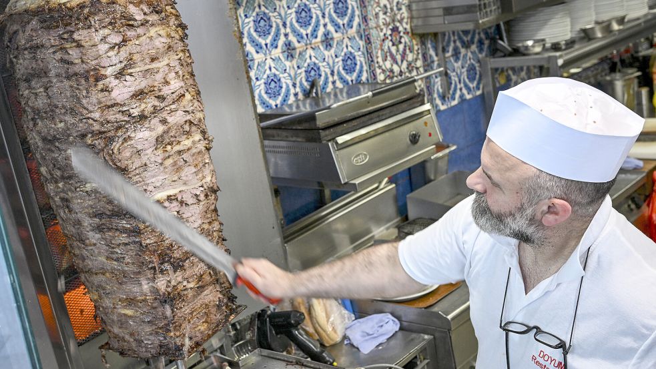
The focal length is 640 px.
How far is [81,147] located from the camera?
1.26 meters

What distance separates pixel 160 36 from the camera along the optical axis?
1.28 m

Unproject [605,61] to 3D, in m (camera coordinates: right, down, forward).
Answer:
(2.37, -1.06, 5.46)

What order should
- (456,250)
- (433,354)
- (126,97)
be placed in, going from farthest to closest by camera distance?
(433,354)
(456,250)
(126,97)

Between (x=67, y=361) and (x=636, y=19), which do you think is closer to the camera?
(x=67, y=361)

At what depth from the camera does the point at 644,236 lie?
1.56 m

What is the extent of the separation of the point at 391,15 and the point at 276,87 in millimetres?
995

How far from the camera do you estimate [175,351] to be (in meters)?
1.39

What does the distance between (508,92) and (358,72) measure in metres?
1.93

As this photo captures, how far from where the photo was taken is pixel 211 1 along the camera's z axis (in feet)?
5.96

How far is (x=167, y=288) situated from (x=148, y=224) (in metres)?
0.15

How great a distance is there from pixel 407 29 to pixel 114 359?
2570mm

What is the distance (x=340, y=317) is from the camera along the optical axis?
8.50ft

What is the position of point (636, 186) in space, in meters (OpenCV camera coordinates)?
(1.87, 0.01, 3.86)

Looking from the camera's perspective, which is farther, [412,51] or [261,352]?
[412,51]

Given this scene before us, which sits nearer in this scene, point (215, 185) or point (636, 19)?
point (215, 185)

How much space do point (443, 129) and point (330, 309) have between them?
1.78m

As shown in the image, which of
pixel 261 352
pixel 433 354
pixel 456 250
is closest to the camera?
pixel 456 250

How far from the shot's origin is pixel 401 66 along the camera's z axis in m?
3.65

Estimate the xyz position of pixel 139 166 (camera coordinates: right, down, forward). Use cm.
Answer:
(-38, -4, 127)

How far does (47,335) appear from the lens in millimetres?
1337

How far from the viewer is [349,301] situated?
279 cm

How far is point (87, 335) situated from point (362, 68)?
213 centimetres
